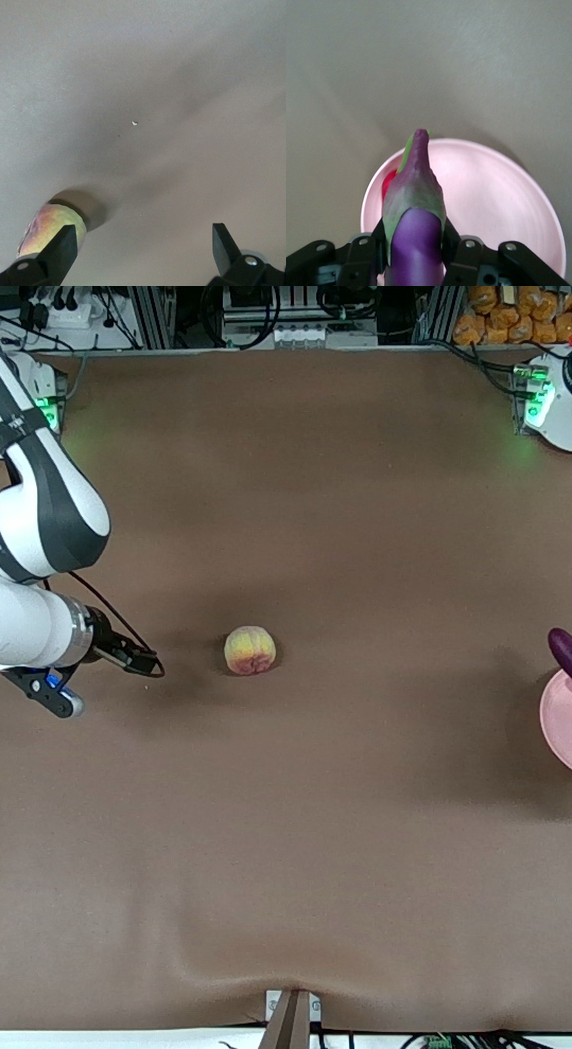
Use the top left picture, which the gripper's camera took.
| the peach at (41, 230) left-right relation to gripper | left |
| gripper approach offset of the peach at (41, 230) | 8.4 cm |
